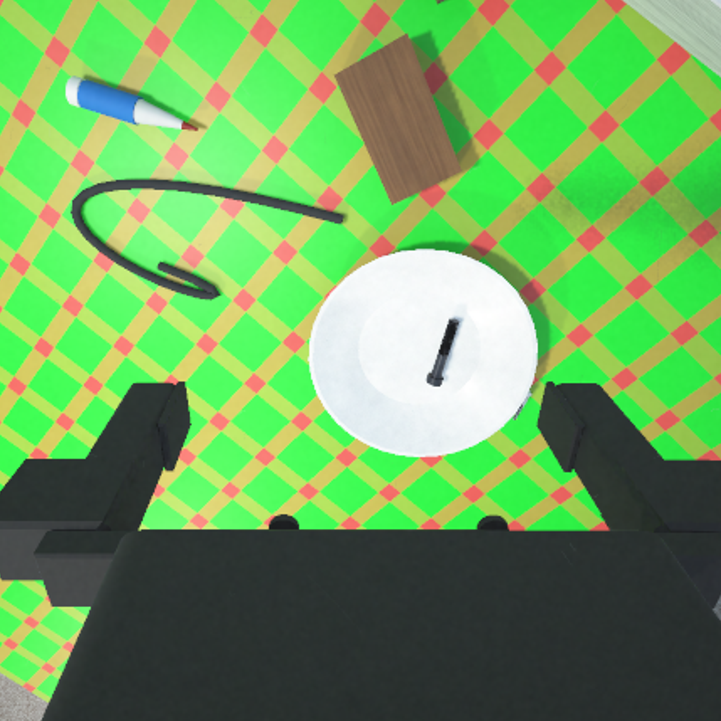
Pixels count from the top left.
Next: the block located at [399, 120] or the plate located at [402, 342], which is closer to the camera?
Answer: The block.
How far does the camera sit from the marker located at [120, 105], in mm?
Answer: Roughly 335 mm.
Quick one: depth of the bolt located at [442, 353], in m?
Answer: Roughly 0.397 m.
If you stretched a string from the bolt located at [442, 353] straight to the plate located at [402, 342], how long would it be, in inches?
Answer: Roughly 1.2 in.
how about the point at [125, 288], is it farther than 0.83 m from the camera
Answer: Nope.
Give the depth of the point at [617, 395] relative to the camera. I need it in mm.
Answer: Roughly 418 mm.
